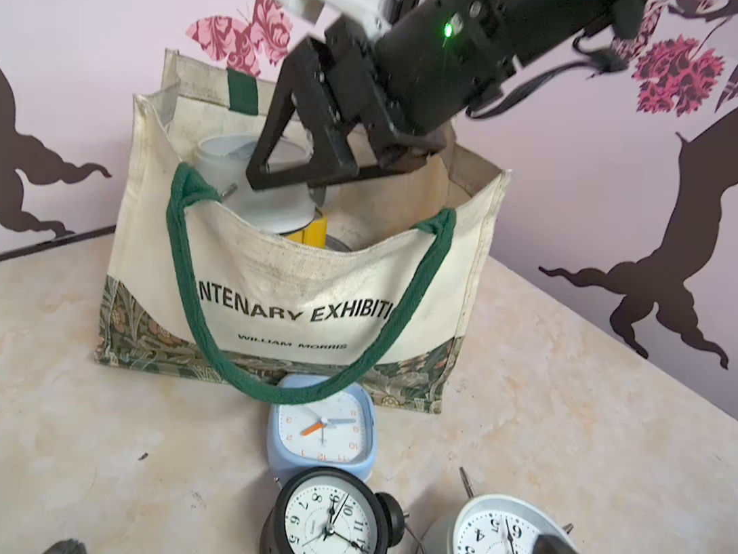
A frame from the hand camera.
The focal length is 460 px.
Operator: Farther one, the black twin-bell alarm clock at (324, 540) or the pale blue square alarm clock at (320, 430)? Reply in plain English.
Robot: Of the black twin-bell alarm clock at (324, 540) and the pale blue square alarm clock at (320, 430), the one sitting further away is the pale blue square alarm clock.
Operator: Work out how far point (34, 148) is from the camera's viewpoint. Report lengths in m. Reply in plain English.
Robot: Point (34, 148) lies at roughly 0.472 m from the camera.
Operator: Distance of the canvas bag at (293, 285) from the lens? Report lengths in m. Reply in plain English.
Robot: Looking through the camera, the canvas bag at (293, 285) is about 0.278 m away.
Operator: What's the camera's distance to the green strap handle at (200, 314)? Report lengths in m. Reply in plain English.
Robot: Measured from the camera, the green strap handle at (200, 314) is 0.287 m away.
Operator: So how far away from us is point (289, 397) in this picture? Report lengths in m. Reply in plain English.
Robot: From the lens, point (289, 397) is about 0.334 m away.
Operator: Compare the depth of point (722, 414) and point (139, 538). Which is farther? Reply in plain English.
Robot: When point (722, 414) and point (139, 538) are compared by camera distance, the farther is point (722, 414).
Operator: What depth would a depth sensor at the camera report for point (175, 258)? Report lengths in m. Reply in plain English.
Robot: Point (175, 258) has a depth from the camera of 0.268 m.
